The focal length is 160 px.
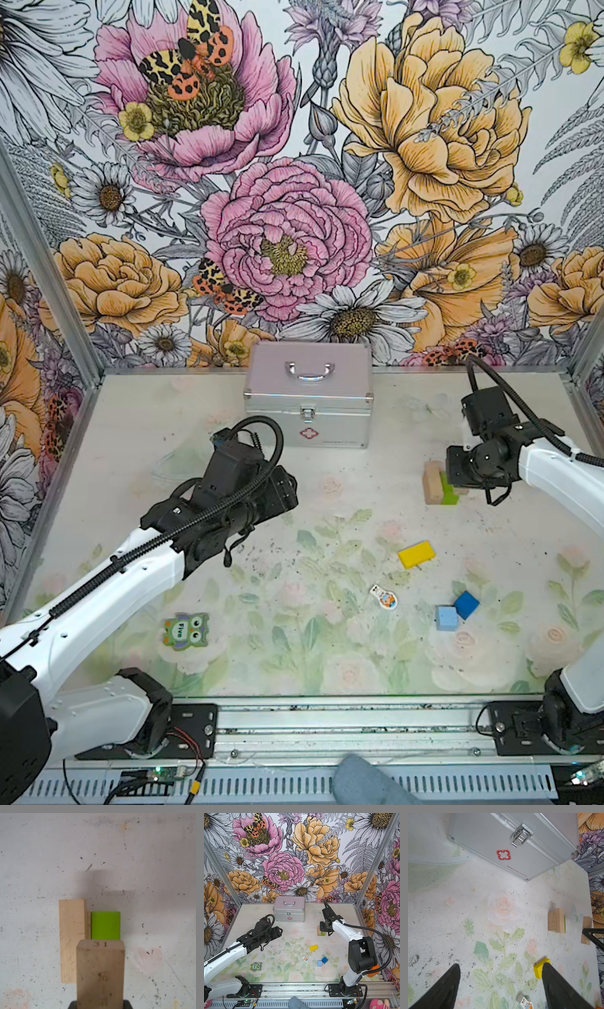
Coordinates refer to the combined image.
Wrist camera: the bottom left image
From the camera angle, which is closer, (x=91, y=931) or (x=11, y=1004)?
(x=91, y=931)

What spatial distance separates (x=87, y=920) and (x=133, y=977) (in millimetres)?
87

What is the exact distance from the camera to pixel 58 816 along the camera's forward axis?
19.5cm

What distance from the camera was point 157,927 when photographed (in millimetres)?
181

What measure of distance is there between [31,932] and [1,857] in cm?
9.5

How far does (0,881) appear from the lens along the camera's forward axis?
0.201 metres

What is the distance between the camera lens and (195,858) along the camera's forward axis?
17.8 cm

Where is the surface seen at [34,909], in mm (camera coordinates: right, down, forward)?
(-78, -1, 196)

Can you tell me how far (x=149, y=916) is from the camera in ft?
0.596

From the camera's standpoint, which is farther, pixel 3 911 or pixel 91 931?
pixel 3 911

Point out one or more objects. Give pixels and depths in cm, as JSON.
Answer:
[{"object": "green block", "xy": [105, 925], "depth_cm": 15.8}, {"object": "tan wood block", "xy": [100, 984], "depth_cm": 7.6}]

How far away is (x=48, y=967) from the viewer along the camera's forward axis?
0.634ft

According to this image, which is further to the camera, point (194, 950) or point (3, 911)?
point (3, 911)

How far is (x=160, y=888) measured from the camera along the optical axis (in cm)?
18.1

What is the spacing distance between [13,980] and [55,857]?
155 millimetres

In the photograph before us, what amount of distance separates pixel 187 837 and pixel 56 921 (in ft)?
0.583

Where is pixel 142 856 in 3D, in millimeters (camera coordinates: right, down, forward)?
(52, -58, 184)

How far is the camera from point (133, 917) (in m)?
0.184
